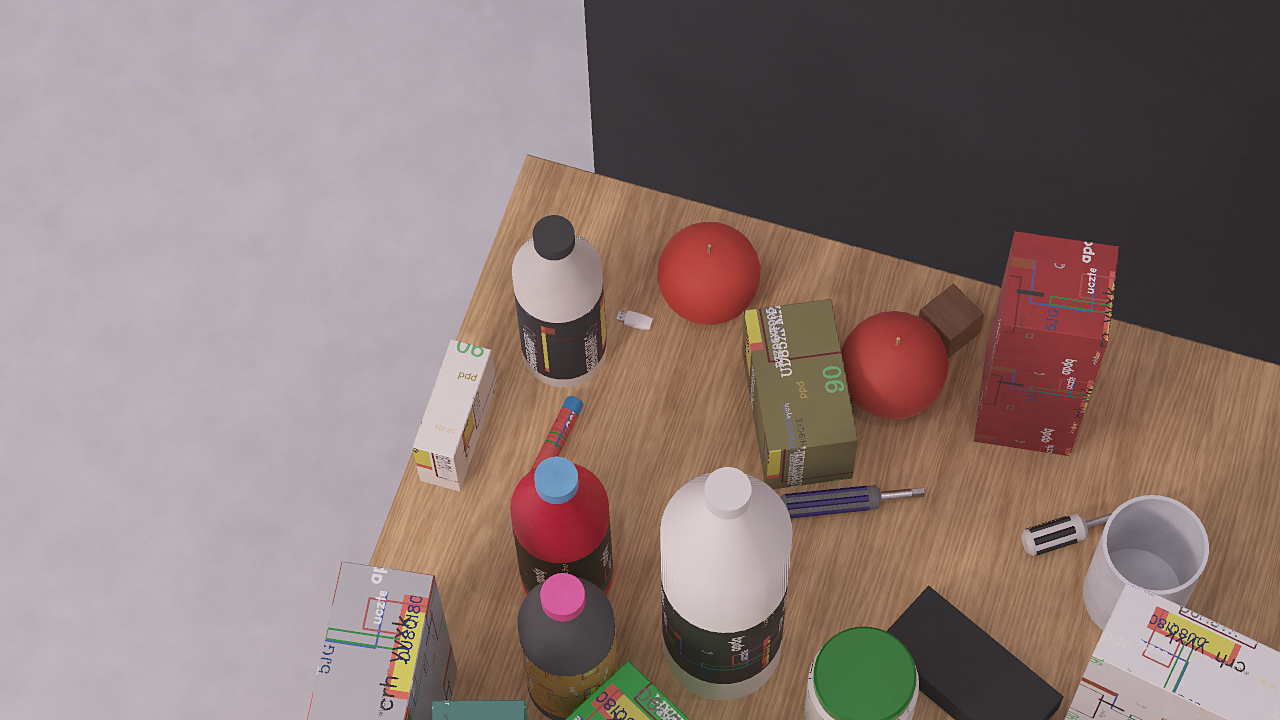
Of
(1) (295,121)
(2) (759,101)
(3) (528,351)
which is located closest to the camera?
(3) (528,351)

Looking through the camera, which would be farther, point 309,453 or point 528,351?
point 309,453

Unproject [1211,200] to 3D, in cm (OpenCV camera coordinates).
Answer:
(47.3, -13.2, 230.0)

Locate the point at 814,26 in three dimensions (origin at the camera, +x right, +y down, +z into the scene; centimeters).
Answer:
(14.2, -27.0, 225.3)

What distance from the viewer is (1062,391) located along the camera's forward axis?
201.1 centimetres

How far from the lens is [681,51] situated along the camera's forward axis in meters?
2.357

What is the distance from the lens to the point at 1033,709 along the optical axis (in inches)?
78.83

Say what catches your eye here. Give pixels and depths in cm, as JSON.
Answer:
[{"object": "box", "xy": [799, 394], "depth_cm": 205.7}, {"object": "cube", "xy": [953, 318], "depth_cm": 212.7}]

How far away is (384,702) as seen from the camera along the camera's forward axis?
1828mm

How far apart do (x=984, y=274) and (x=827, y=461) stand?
20.81 inches

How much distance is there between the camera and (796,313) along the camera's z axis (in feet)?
6.838

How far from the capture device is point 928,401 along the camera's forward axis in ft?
6.855

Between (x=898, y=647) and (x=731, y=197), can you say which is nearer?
(x=898, y=647)

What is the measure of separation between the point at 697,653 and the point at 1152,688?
32.5cm

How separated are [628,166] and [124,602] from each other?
0.680 m

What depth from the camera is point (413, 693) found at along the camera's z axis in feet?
6.056

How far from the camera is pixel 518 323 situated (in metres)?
2.098

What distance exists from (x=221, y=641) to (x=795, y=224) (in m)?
0.708
